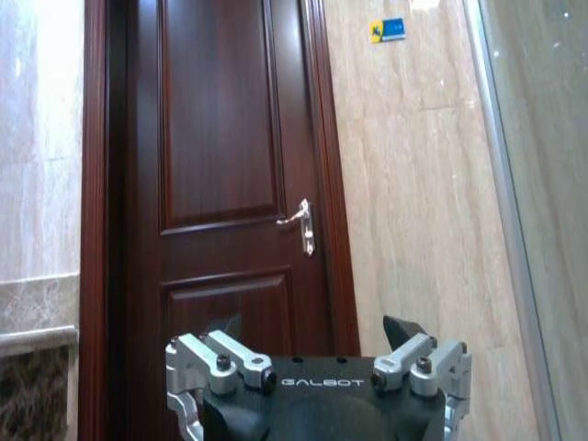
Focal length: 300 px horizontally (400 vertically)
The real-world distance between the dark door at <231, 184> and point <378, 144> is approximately 0.51 metres.
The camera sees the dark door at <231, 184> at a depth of 1.05 metres.
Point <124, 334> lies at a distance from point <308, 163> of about 0.74 metres.
